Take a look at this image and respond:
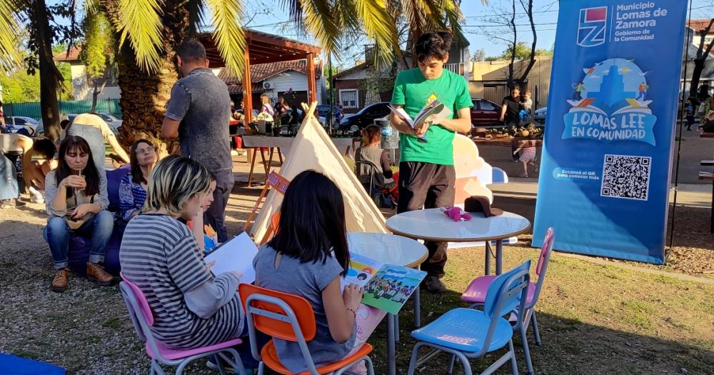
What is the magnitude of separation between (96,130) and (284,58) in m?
8.05

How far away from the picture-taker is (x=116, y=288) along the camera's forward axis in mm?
4633

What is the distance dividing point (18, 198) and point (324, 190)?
8619 mm

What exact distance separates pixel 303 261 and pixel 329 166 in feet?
10.7

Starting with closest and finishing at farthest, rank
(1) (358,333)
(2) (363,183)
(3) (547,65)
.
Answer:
(1) (358,333)
(2) (363,183)
(3) (547,65)

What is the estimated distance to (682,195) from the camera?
26.3ft

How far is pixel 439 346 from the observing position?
231 centimetres

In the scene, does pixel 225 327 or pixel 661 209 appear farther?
pixel 661 209

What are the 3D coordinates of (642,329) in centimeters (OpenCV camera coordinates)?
(191, 95, 355)

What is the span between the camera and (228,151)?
4.34 meters

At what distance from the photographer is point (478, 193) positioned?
5391 millimetres

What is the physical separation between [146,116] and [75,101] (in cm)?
3483

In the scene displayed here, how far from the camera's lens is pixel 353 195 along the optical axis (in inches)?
206

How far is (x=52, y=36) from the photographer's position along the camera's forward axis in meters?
11.5

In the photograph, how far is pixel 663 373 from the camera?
298cm

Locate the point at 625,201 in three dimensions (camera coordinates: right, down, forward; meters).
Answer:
(2.48, 0.13, 4.91)

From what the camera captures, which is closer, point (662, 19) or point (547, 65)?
point (662, 19)

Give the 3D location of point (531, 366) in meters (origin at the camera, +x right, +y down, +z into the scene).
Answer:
(0.94, 0.96, 2.86)

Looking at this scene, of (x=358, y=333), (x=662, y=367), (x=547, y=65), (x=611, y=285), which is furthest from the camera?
(x=547, y=65)

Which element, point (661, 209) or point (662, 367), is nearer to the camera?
point (662, 367)

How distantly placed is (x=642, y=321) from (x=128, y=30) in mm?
5497

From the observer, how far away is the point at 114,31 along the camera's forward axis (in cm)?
693

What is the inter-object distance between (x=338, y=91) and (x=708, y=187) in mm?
36407
